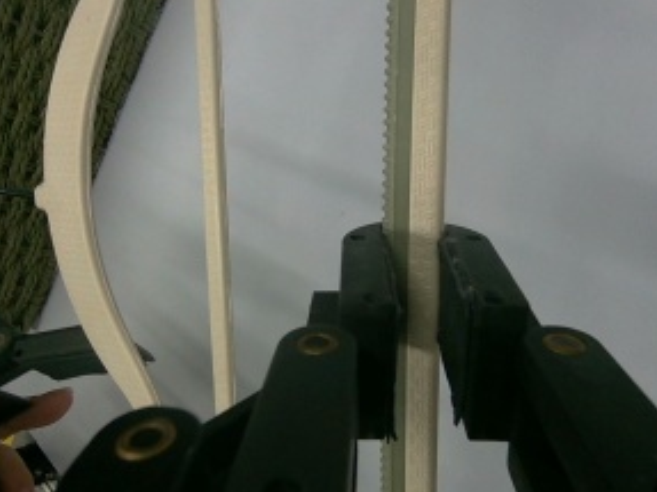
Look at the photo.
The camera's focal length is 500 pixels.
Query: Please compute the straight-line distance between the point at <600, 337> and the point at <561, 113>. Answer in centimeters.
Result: 8 cm
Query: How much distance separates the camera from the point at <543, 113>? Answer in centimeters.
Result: 17 cm
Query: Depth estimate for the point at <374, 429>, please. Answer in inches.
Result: 3 in
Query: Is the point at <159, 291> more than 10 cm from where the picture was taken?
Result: yes
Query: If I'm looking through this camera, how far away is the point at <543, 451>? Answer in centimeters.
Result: 7 cm
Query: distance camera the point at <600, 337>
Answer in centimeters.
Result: 16 cm
